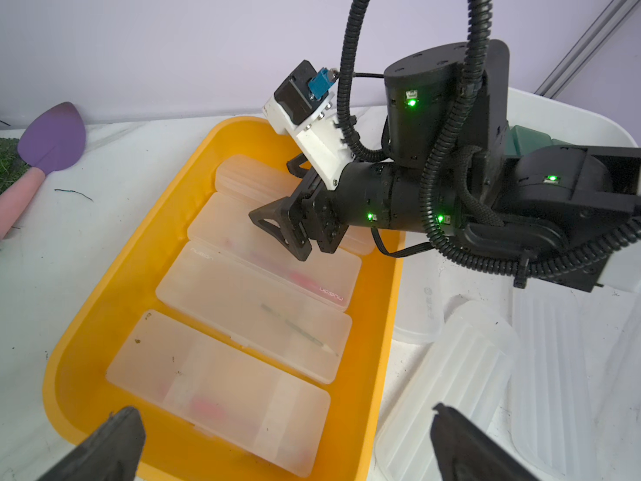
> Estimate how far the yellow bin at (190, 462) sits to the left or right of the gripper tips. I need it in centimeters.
left 7.6
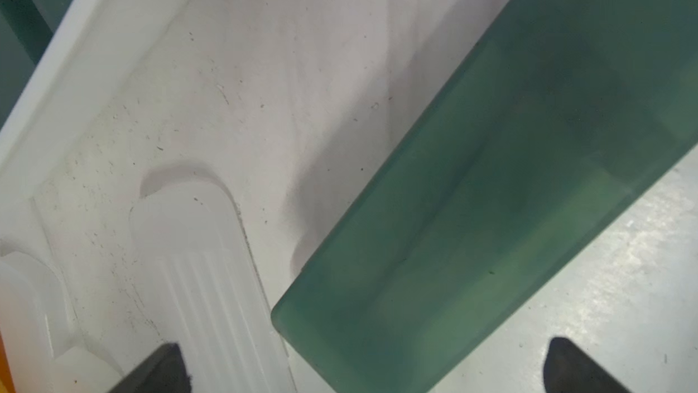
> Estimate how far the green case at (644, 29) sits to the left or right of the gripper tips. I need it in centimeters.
right 8.3
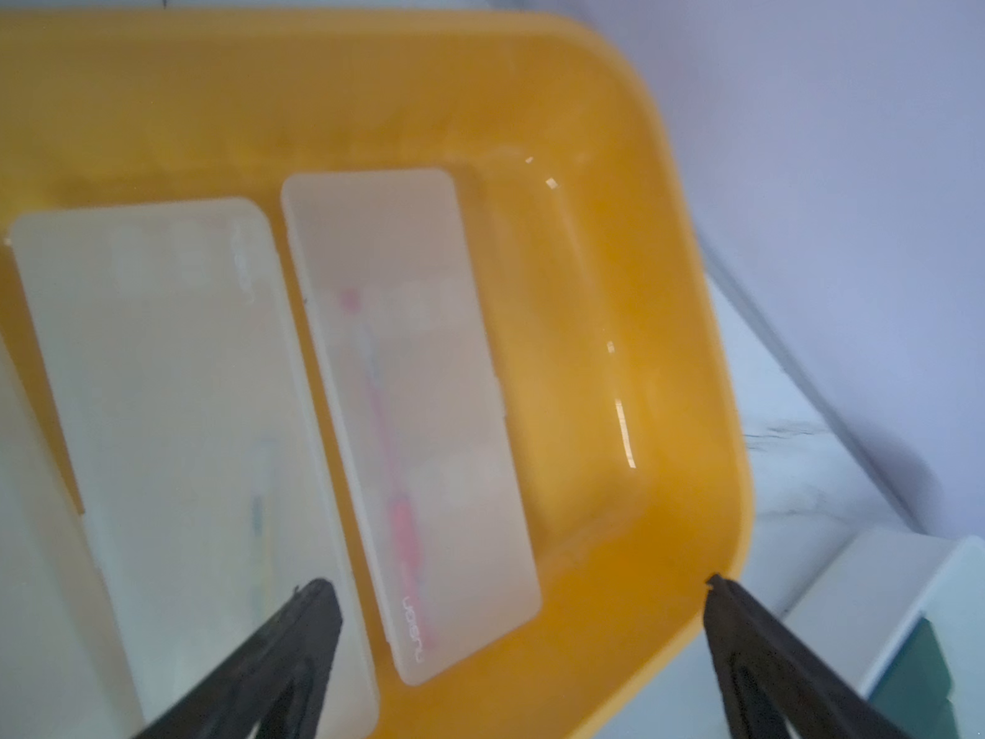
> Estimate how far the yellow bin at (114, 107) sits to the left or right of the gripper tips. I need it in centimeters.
left 11.9
